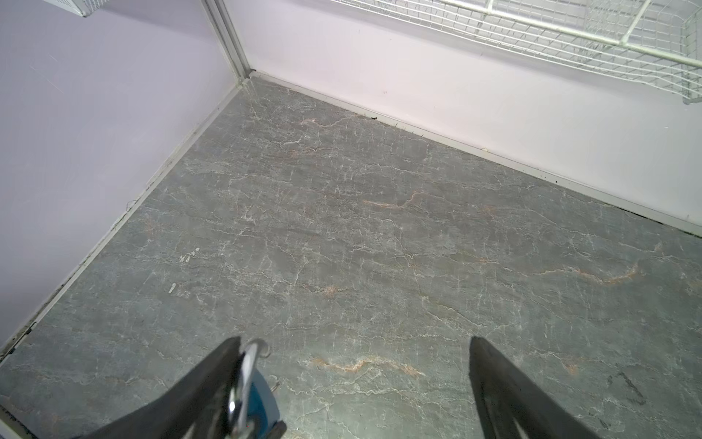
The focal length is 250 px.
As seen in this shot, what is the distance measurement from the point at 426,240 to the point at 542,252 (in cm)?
20.4

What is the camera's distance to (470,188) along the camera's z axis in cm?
49.3

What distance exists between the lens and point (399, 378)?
36.6cm

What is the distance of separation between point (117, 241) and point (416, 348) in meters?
0.57

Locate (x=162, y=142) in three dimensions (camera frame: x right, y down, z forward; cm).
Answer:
(-42.5, -14.2, 54.2)

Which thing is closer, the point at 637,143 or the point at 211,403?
the point at 211,403

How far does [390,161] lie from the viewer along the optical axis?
0.52 metres

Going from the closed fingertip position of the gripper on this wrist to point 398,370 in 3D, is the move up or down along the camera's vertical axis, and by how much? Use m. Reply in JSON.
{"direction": "down", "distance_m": 0.173}

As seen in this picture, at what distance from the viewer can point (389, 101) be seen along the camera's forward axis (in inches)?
21.98

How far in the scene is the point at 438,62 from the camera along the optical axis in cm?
45.0

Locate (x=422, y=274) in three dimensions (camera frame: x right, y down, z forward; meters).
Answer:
(0.117, 0.102, 0.427)

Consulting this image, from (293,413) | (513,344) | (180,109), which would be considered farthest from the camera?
(180,109)

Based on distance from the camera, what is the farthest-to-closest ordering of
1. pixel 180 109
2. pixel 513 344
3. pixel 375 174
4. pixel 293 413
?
1. pixel 180 109
2. pixel 375 174
3. pixel 513 344
4. pixel 293 413

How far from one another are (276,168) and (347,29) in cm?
29.0

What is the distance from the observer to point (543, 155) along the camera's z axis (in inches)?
19.74

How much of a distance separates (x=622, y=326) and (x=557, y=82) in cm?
37.8

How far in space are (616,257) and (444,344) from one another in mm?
348

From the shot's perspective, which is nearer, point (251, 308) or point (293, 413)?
point (293, 413)

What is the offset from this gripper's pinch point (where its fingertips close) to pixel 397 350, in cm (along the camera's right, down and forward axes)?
(6.7, 15.1, 28.6)

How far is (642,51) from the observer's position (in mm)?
195

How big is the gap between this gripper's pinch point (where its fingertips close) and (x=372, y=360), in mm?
326

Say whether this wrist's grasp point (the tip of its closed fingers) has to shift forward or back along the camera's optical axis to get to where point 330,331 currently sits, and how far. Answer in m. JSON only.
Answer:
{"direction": "forward", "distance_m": 0.298}

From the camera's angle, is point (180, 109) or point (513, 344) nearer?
point (513, 344)

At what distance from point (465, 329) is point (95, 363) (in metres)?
0.58

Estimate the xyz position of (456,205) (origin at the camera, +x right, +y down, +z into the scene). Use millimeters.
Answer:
(198, -11, 480)

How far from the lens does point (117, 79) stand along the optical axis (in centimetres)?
44.1

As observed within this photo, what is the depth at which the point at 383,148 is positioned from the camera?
0.54 metres
